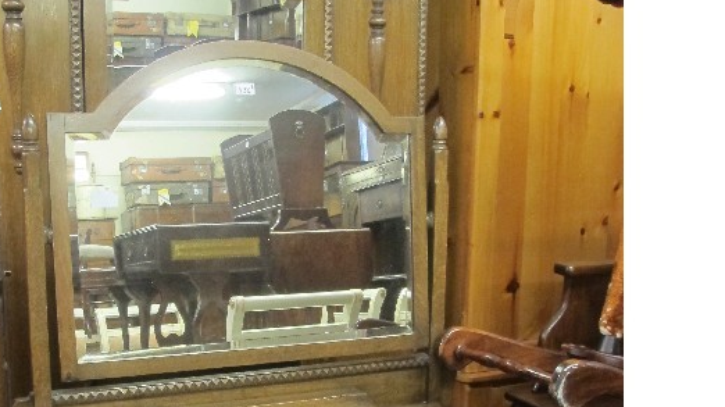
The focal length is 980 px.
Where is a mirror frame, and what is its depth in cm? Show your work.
Position in the image: (224, 357)
Edges: (50, 221), (425, 213)
Span in the image = sqrt((425 - 50)^2 + (221 - 213)^2) = 375 px
Actual span ≈ 68.5 cm
Depth = focal length * actual span / span in the image = 980 * 68.5 / 375 = 179.0 cm
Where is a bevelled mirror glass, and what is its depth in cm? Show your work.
Position in the image: (234, 217)
Edges: (57, 245), (421, 193)
Span in the image = sqrt((421 - 57)^2 + (245 - 193)^2) = 368 px
Actual span ≈ 68.4 cm
Depth = focal length * actual span / span in the image = 980 * 68.4 / 368 = 182.2 cm
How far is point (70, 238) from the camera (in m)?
1.724
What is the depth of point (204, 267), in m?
1.818
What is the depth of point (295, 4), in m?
1.987
